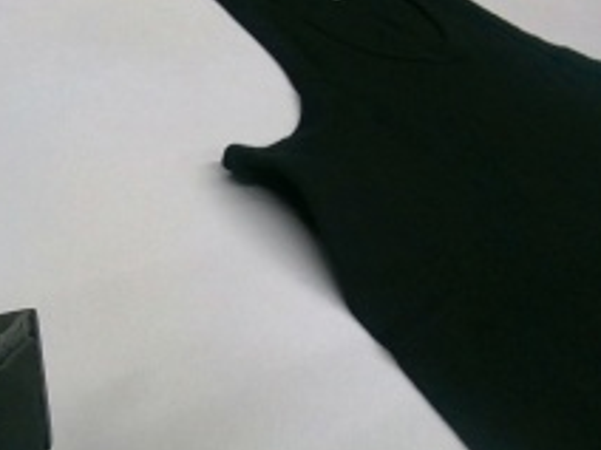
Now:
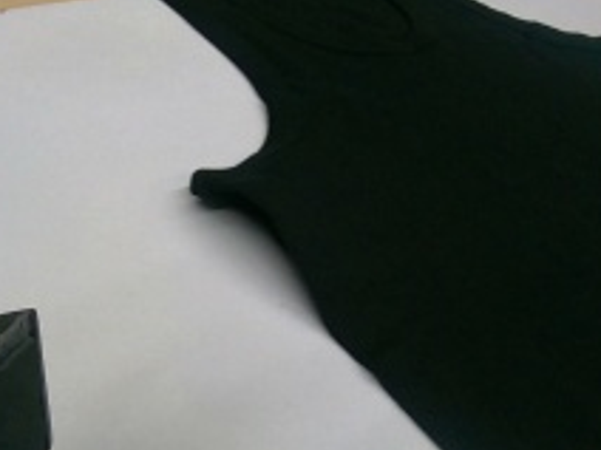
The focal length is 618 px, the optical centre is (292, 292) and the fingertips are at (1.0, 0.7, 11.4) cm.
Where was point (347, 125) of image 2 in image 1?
[378, 121]
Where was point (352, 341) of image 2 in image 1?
[373, 320]
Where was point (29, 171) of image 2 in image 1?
[64, 132]
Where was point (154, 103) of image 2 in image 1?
[191, 82]
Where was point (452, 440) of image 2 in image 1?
[468, 426]
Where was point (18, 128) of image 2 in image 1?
[56, 92]
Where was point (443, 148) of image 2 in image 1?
[470, 153]
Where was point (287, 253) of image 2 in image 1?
[313, 230]
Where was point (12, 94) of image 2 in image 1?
[53, 60]
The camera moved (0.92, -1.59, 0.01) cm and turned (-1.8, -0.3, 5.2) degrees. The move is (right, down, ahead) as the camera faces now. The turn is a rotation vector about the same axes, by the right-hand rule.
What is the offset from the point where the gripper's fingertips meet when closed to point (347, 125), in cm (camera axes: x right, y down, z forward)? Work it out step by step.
Match in image 1: (378, 121)
Lens distortion: small
Without the rotation = (378, 121) rotated by (1.8, 0.3, -5.2) degrees = (365, 92)
Parallax in y = 92 - 125 = -33 px
Pixels from centre = 92 - 292 = -200 px
Depth = (focal length · move down - pixels from centre · move ahead) / parallax = (618 · (-1.59) - (-200) · 0.01) / (-33) = (-982.62 - (-2)) / (-33) = -980.62 / (-33) = 29.7 cm
Right of the camera = (x - centre x) · depth / focal length = (347 - 292) · 29.7 / 618 = 2.6 cm
Down from the camera = (y - centre y) · depth / focal length = (125 - 292) · 29.7 / 618 = -8.0 cm
From the fingertips = (right, down, depth) - fingertips = (2.6, -8.0, 29.7) - (1.0, 0.7, 11.4) = (1.6, -8.7, 18.3) cm
Is that point where the fingertips would close? no
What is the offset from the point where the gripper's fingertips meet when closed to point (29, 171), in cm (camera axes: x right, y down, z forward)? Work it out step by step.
Match in image 1: (64, 132)
Lens distortion: small
Without the rotation = (64, 132) rotated by (1.8, 0.3, -5.2) degrees = (51, 133)
Parallax in y = 133 - 171 = -38 px
Pixels from centre = 133 - 292 = -159 px
Depth = (focal length · move down - pixels from centre · move ahead) / parallax = (618 · (-1.59) - (-159) · 0.01) / (-38) = (-982.62 - (-1.59)) / (-38) = -981.03 / (-38) = 25.8 cm
Right of the camera = (x - centre x) · depth / focal length = (29 - 292) · 25.8 / 618 = -11.0 cm
Down from the camera = (y - centre y) · depth / focal length = (171 - 292) · 25.8 / 618 = -5.1 cm
From the fingertips = (right, down, depth) - fingertips = (-11.0, -5.1, 25.8) - (1.0, 0.7, 11.4) = (-12.0, -5.8, 14.4) cm
Is that point where the fingertips would close? no
